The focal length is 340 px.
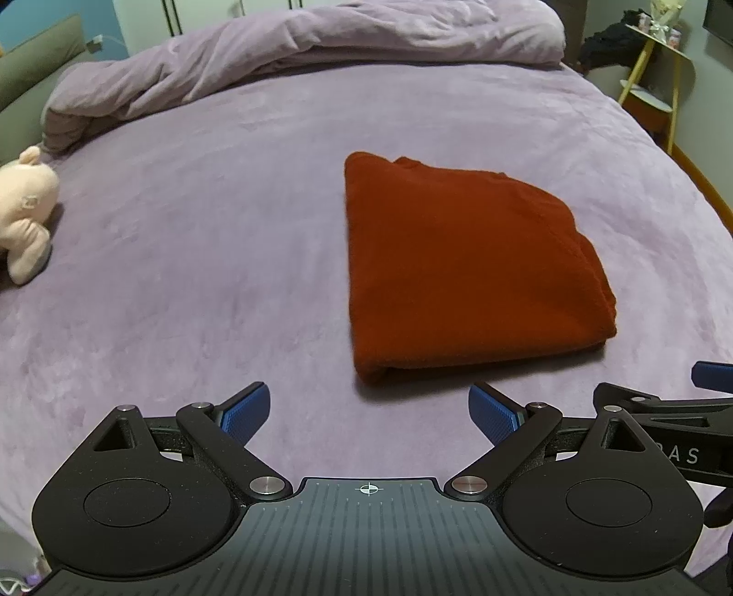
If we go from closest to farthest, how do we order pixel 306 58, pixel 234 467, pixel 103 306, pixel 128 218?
pixel 234 467 → pixel 103 306 → pixel 128 218 → pixel 306 58

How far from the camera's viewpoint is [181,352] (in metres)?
0.285

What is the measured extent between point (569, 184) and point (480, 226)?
0.744ft

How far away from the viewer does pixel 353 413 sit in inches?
9.63

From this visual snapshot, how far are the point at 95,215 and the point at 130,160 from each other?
0.177 meters

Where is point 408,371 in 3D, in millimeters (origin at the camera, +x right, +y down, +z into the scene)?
(32, 52, 260)

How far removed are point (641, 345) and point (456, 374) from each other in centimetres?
19.1

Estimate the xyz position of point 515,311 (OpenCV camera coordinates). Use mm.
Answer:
(111, 6, 238)

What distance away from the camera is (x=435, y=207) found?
292 mm

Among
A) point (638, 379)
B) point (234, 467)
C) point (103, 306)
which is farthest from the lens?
point (103, 306)

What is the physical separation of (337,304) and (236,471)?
24.2 centimetres

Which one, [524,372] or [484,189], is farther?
[484,189]

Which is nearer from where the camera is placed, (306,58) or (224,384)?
(224,384)

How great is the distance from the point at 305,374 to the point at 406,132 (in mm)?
388

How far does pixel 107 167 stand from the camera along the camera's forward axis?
54.5 cm

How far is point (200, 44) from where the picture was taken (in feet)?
2.061

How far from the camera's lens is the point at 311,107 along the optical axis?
55.4 cm

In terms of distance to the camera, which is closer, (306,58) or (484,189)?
(484,189)

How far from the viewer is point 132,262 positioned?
362mm

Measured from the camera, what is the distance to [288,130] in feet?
1.656

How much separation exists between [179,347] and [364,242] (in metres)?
0.198

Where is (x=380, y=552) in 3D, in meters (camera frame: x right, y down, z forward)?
(0.002, 0.037, 0.042)

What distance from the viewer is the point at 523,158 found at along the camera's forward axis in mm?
419
